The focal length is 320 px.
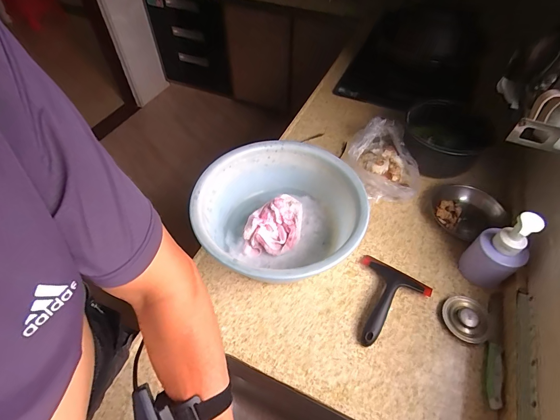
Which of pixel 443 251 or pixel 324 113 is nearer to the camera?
pixel 443 251

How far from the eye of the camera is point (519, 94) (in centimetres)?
65.4

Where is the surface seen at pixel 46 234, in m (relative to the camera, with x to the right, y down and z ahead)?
(-0.158, 0.017, 0.214)

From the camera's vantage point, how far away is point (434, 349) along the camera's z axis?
1.797 feet

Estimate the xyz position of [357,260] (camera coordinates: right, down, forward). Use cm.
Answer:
(15.9, 10.4, 64.9)

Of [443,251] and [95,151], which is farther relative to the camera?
[443,251]

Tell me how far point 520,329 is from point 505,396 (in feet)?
0.366

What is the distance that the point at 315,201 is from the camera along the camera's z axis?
727 mm

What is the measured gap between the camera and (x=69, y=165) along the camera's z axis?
8.64 inches

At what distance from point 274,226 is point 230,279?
0.137 m

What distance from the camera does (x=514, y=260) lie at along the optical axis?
547mm

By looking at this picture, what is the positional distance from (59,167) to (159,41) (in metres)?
2.355

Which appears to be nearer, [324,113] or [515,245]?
[515,245]

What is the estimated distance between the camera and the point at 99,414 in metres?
0.480

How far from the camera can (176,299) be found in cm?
31.0

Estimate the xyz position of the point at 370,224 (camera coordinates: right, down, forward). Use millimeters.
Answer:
(203, 32, 707)

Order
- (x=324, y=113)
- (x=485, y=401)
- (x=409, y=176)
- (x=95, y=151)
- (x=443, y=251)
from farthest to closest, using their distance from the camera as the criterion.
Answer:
(x=324, y=113), (x=409, y=176), (x=443, y=251), (x=485, y=401), (x=95, y=151)

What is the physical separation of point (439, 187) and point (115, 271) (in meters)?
0.719

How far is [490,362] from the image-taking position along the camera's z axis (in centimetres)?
51.4

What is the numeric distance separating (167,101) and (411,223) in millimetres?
1982

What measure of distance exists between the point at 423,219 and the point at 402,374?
0.341 metres

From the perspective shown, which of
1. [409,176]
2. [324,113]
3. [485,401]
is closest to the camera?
[485,401]

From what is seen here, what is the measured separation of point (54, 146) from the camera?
20.9 centimetres
